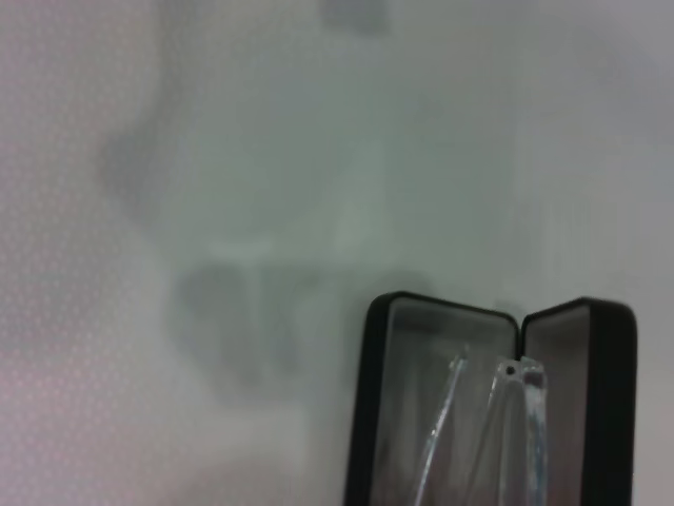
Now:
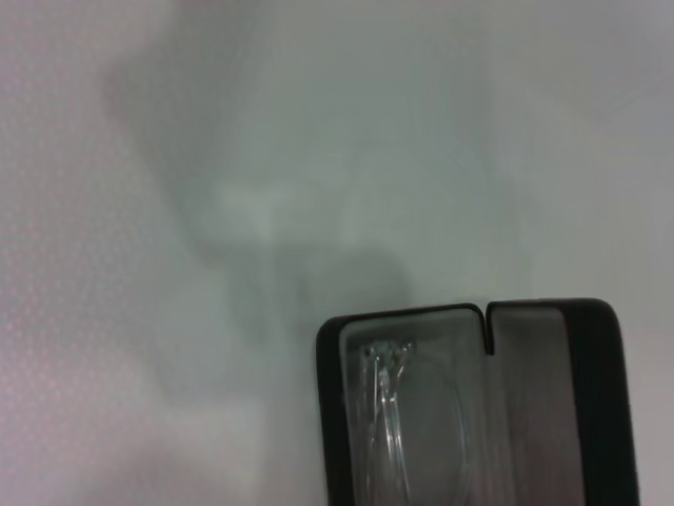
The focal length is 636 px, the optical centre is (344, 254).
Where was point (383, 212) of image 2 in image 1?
[315, 228]
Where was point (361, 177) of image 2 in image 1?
[291, 195]
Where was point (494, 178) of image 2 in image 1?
[435, 192]
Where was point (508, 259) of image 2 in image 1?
[450, 272]
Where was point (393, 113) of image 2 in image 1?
[325, 132]
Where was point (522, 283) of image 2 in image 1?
[467, 294]
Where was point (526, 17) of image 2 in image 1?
[468, 34]
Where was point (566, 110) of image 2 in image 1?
[514, 123]
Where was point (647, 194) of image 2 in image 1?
[606, 204]
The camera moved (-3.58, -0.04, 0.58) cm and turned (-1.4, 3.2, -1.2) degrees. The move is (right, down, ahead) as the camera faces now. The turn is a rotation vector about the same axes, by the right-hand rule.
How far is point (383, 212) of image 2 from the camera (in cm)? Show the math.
Match in image 1: (315, 228)
Lens distortion: small
Corrected for the turn = (315, 228) rotated by (1.4, -3.2, 1.2) degrees = (280, 211)
Shift in x = 280 - 383 = -103 px
Pixels from centre = 280 - 344 = -64 px
Depth = (focal length · move right - pixels from centre · move ahead) / shift = (636 · (-3.58) - (-64) · 0.58) / (-103) = (-2276.88 - (-37.12)) / (-103) = -2239.76 / (-103) = 21.7 cm
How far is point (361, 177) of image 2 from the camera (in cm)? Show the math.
Match in image 1: (291, 195)
Lens distortion: small
Corrected for the turn = (291, 195) rotated by (1.4, -3.2, 1.2) degrees = (256, 177)
Shift in x = 256 - 361 = -105 px
Pixels from centre = 256 - 344 = -88 px
Depth = (focal length · move right - pixels from centre · move ahead) / shift = (636 · (-3.58) - (-88) · 0.58) / (-105) = (-2276.88 - (-51.04)) / (-105) = -2225.84 / (-105) = 21.2 cm
